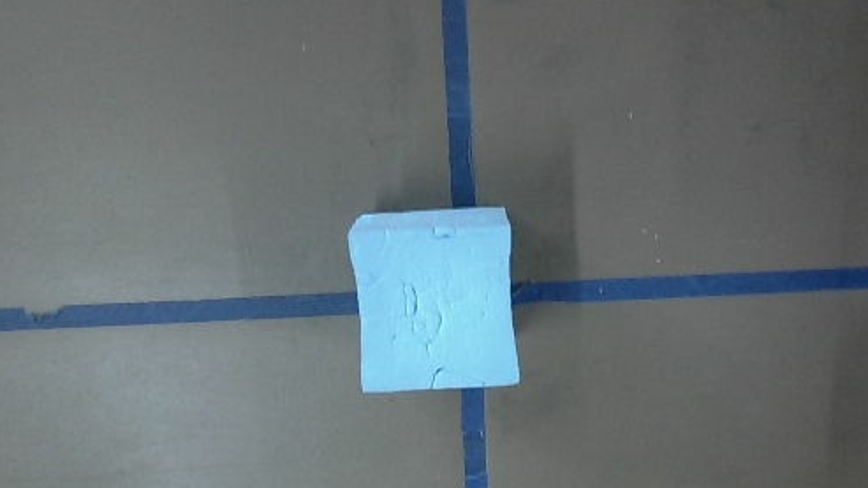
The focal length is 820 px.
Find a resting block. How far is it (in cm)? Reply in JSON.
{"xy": [430, 268], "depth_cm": 29.3}
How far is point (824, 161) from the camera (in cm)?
34.7
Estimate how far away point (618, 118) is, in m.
0.34
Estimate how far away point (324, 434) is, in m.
0.37
